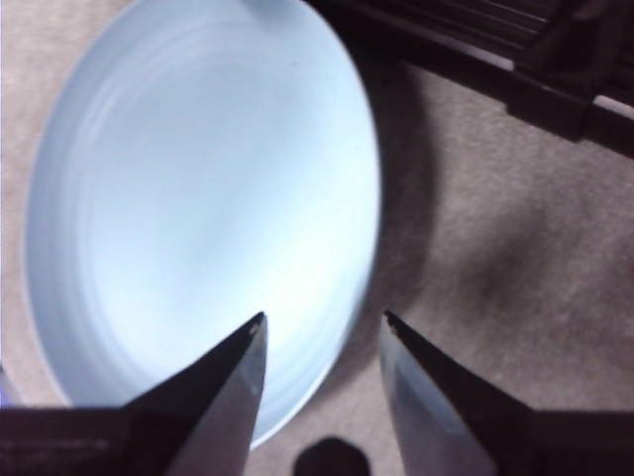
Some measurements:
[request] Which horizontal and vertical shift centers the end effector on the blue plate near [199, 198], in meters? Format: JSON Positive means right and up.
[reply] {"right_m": -0.057, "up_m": 0.014}
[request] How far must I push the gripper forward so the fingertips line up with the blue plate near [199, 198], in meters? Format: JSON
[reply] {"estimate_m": 0.083}
